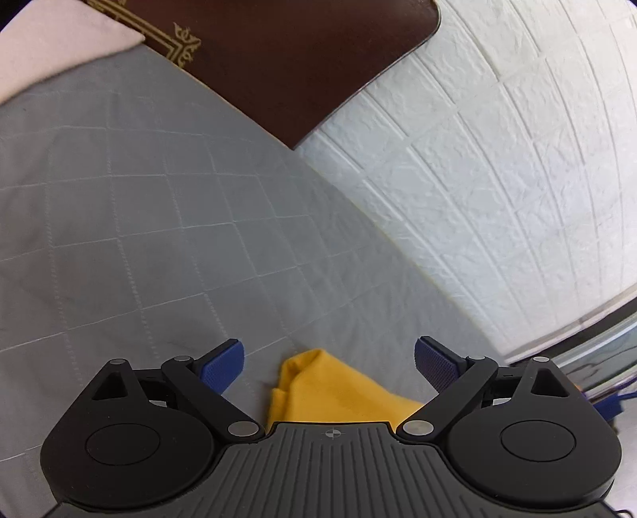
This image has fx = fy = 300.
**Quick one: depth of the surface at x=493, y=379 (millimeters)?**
About 81 millimeters.

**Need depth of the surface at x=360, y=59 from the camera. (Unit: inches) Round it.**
The camera is 10 inches from the surface at x=360, y=59.

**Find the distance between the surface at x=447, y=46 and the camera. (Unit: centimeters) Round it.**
24 centimeters, roughly.

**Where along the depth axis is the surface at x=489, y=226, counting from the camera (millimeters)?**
Close to 425 millimeters.

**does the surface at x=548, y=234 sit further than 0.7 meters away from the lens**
no

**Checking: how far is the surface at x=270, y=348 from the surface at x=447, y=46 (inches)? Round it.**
Around 14 inches.

